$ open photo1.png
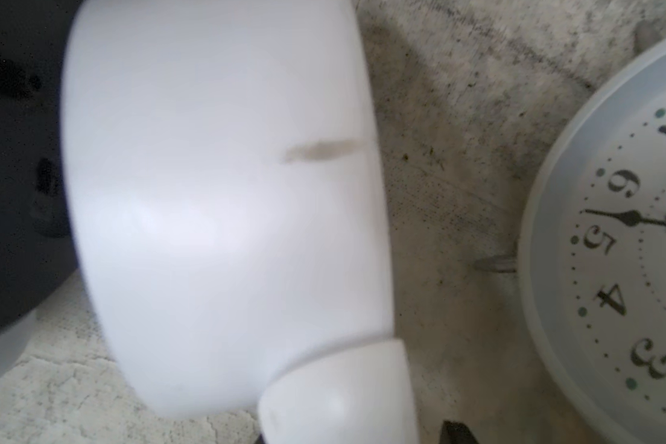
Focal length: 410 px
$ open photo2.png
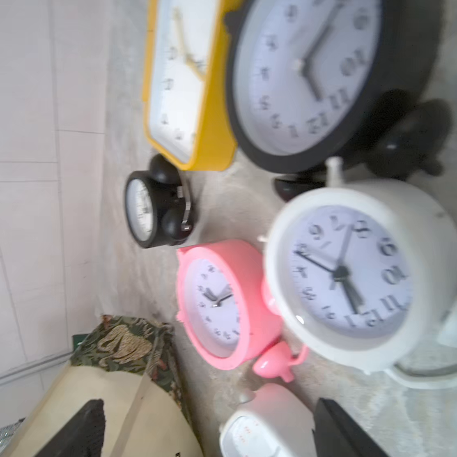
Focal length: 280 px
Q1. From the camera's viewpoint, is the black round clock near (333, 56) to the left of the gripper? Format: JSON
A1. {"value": false}

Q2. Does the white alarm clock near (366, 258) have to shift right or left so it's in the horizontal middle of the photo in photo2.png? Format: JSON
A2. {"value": "left"}

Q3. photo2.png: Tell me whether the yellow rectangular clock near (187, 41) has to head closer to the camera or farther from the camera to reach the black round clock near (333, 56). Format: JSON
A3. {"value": "closer"}

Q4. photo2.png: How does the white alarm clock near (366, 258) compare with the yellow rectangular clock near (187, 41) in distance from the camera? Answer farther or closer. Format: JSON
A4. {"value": "closer"}

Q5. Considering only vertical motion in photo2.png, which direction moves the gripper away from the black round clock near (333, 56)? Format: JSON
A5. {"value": "down"}

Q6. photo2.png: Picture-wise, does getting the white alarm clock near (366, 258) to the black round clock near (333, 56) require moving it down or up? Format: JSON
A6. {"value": "up"}

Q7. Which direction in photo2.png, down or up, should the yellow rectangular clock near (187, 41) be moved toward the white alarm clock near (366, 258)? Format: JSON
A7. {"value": "down"}

